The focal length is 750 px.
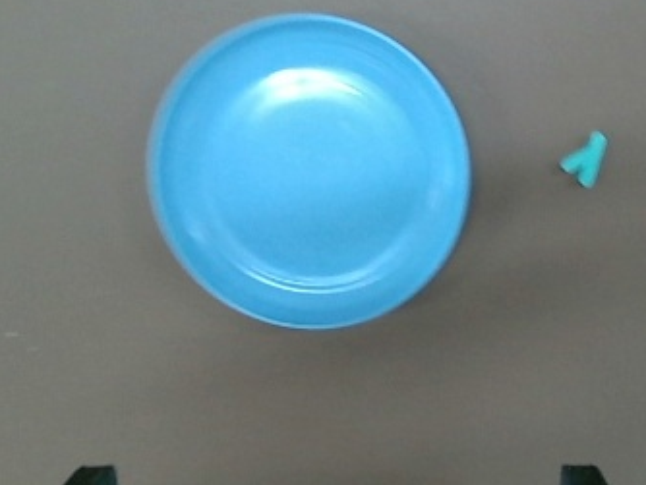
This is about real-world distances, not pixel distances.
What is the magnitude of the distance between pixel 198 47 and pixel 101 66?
0.211 ft

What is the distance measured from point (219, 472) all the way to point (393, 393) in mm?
138

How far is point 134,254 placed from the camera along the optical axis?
51.6 cm

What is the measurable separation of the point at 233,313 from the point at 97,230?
0.106m

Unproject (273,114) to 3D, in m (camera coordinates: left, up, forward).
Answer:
(0.031, 0.081, 0.476)

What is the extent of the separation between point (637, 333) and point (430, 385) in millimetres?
144

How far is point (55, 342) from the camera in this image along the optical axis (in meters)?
0.538

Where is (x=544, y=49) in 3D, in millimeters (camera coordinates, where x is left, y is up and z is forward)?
(-139, 121, 455)

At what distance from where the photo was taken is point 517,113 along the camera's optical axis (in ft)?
1.529

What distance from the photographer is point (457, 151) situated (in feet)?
1.490

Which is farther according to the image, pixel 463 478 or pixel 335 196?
pixel 463 478

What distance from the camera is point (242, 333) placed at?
20.54 inches

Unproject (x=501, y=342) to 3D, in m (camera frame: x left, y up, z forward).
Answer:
(-0.122, -0.068, 0.504)

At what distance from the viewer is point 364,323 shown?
511mm

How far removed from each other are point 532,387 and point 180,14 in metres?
0.339

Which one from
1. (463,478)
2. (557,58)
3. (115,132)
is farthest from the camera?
(463,478)

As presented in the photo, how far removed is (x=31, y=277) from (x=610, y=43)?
0.412m

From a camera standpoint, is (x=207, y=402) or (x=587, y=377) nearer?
(x=587, y=377)

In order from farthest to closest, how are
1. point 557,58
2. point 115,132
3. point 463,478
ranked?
point 463,478
point 115,132
point 557,58

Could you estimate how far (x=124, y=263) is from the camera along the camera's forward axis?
0.519 m

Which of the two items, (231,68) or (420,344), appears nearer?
(231,68)

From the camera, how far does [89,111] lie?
0.496m

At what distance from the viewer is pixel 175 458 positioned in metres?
0.550
